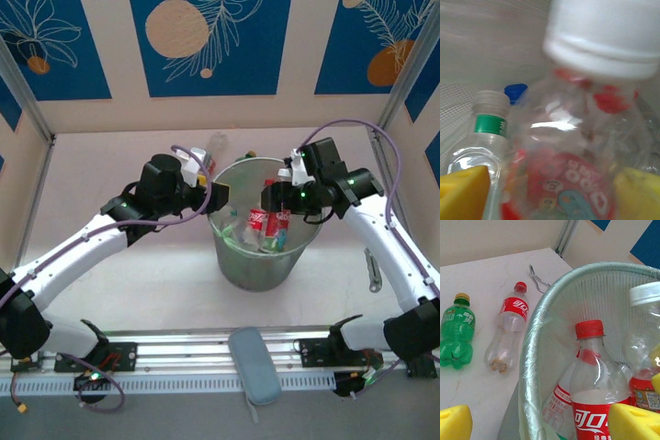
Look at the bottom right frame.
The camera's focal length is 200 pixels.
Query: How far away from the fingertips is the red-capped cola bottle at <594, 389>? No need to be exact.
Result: roughly 12 cm
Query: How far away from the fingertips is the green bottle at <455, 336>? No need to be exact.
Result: roughly 29 cm
